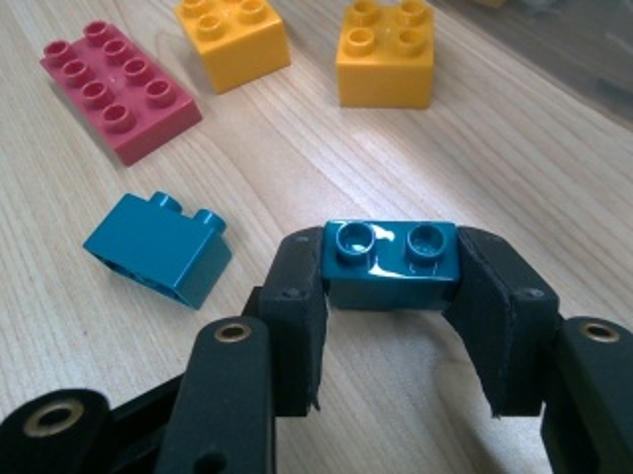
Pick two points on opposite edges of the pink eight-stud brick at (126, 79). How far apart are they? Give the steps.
Actual size ≈ 3.0 cm
Edges: (84, 116), (150, 59)
Size in pixels = √((150 - 84)² + (116 - 59)²) = 87 px
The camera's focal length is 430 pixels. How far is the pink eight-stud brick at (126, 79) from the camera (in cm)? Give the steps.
Depth = focal length · actual size / size in pixels = 430 · 3.0 / 87 = 14.8 cm
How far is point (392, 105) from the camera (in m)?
0.151
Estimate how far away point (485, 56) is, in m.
0.163
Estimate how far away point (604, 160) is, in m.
0.136
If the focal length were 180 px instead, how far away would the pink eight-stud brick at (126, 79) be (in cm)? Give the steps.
Depth = focal length · actual size / size in pixels = 180 · 3.0 / 87 = 6.2 cm
